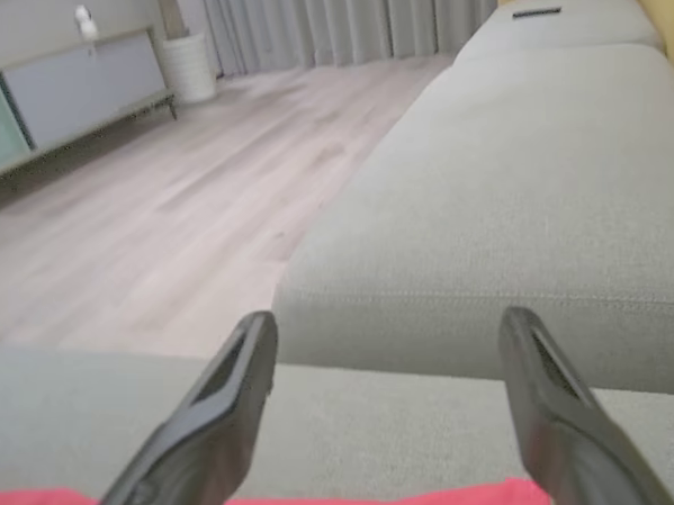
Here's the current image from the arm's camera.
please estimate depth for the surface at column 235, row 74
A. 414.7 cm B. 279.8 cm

A

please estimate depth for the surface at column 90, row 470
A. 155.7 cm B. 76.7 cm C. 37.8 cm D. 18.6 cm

C

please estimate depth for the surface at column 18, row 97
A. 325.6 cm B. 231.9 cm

B

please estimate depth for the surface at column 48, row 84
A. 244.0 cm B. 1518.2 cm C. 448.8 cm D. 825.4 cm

A

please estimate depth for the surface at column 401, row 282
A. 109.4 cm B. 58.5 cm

B

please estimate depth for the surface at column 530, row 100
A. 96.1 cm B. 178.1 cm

A

